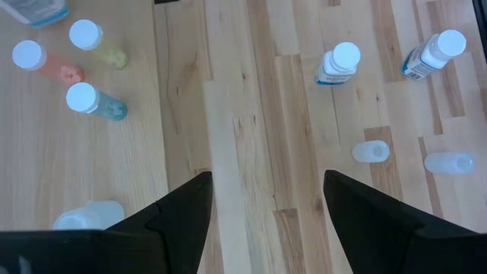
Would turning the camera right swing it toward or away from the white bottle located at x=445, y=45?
toward
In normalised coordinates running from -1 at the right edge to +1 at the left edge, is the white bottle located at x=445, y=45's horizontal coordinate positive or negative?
negative
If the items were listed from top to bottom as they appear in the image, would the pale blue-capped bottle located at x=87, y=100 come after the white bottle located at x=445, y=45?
yes
